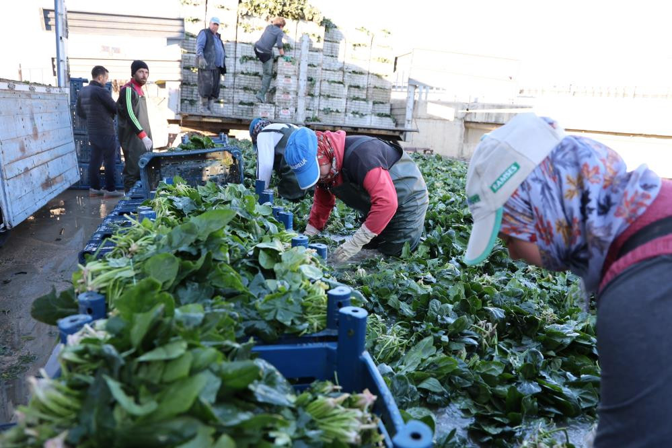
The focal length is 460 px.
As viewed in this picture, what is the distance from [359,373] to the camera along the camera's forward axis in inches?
51.7

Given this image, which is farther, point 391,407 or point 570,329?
point 570,329

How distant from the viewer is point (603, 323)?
1.01 meters

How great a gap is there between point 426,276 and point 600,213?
219 cm

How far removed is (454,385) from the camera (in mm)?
2049

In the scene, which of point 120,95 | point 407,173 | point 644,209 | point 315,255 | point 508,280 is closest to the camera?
point 644,209

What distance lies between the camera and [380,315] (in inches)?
107

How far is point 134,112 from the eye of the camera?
622 centimetres

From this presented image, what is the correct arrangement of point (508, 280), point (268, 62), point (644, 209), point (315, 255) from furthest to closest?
point (268, 62)
point (508, 280)
point (315, 255)
point (644, 209)

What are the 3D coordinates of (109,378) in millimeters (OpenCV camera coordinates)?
(-421, 287, 849)

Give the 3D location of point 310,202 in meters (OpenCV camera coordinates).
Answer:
(-0.30, -0.25, 5.29)

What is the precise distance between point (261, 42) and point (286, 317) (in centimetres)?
978

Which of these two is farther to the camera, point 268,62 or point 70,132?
point 268,62

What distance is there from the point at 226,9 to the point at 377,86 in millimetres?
4219

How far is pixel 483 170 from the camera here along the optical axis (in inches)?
45.9

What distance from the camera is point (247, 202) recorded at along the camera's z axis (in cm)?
223

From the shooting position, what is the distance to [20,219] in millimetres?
4316

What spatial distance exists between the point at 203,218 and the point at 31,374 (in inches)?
71.5

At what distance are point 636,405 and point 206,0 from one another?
11.3 m

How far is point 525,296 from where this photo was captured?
2.82 metres

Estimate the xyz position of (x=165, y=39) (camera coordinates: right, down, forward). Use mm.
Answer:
(-5880, -6354, 15719)

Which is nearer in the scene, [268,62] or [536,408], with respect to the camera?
[536,408]

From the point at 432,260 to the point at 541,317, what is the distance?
1.17 m
